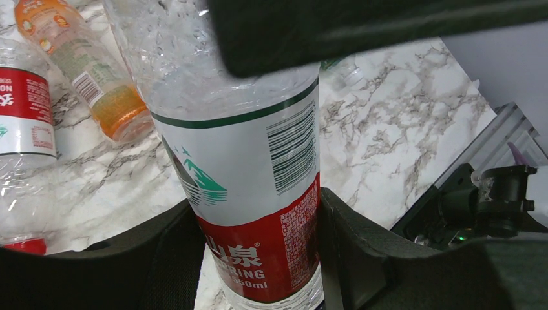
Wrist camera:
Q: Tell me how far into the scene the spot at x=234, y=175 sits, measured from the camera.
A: 0.08 metres.
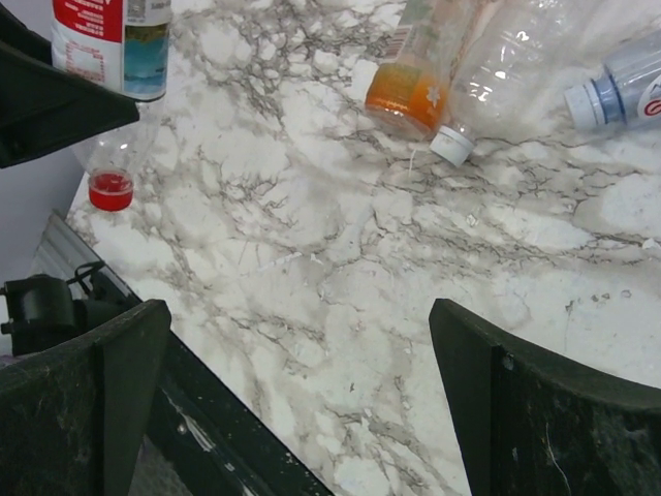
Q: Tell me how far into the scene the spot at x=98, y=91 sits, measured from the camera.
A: 0.27 metres.
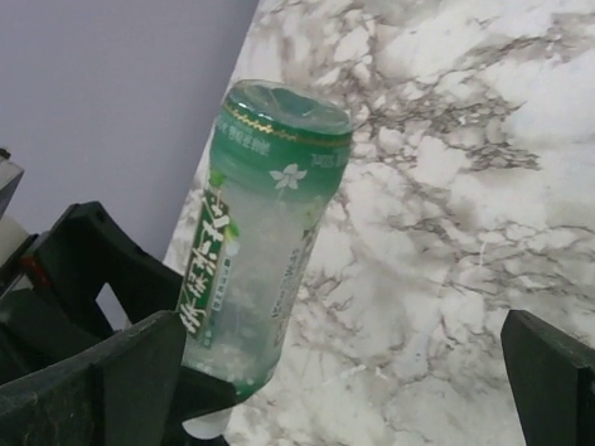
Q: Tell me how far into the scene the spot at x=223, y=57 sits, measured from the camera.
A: 0.86 metres.
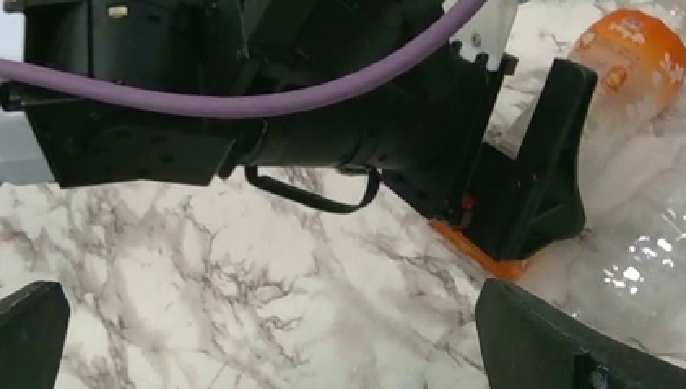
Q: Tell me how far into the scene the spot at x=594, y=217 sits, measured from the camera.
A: 0.44 metres.
